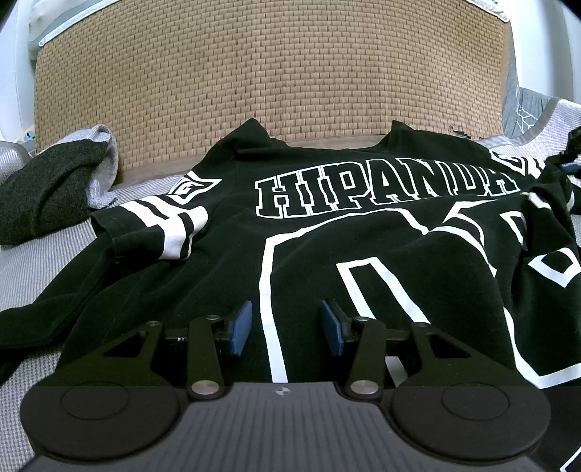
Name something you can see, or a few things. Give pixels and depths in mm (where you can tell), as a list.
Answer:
- grey woven bed cover (32,261)
- black T-shirt (326,232): 186 mm
- woven tan headboard (268,84): 358 mm

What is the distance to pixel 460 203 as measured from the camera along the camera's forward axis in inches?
7.71

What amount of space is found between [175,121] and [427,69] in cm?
43.9

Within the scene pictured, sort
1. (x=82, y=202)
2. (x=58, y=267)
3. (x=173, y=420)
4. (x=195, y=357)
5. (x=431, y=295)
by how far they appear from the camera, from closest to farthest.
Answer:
(x=173, y=420), (x=195, y=357), (x=431, y=295), (x=58, y=267), (x=82, y=202)

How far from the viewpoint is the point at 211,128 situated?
1.230 feet

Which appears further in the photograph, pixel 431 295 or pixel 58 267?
pixel 58 267

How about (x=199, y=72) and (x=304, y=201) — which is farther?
(x=199, y=72)

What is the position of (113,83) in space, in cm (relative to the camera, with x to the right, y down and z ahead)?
(-30.1, -27.5, 33.4)

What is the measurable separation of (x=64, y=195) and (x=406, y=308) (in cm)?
38.3

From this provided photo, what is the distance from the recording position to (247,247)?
18.5 centimetres

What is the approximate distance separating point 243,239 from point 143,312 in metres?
0.090

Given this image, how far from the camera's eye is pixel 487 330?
9.7 cm

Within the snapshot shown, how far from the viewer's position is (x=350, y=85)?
36.5cm

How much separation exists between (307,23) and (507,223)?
39.7cm

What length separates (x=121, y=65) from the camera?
32.3 cm

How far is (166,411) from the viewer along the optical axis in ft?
0.155

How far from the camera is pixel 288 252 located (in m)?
0.179

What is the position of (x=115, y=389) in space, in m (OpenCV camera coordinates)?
(-0.043, 0.036, 0.050)
